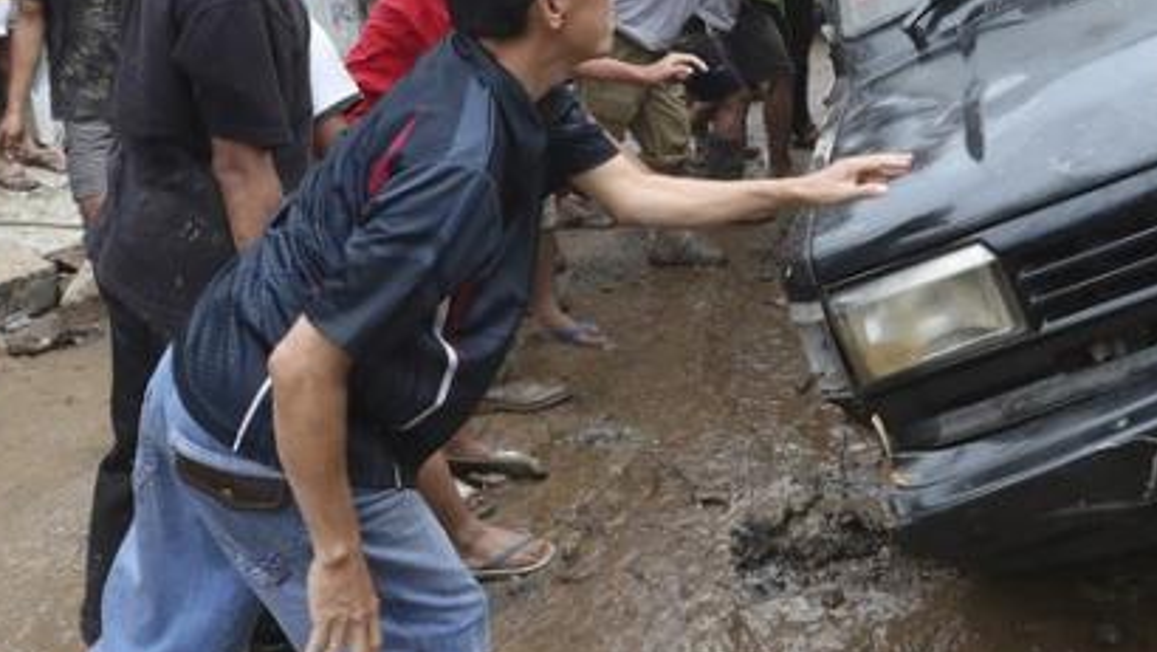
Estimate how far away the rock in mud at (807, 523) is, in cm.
310.0
